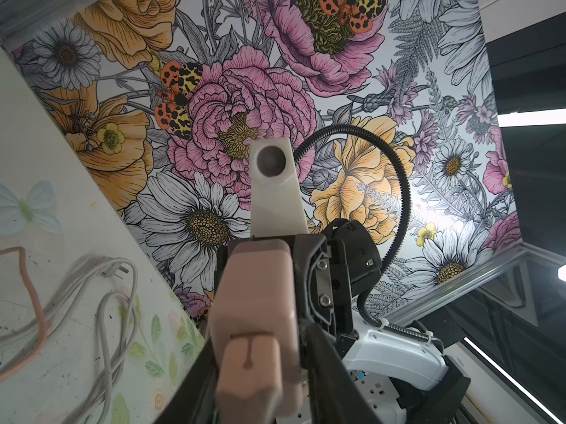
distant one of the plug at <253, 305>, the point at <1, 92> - The point at <1, 92>.
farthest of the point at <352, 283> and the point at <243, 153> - The point at <243, 153>.
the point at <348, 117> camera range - 59 cm.
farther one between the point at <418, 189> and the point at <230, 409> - The point at <418, 189>.
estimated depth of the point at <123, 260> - 37 cm.
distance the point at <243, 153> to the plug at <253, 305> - 53 cm.
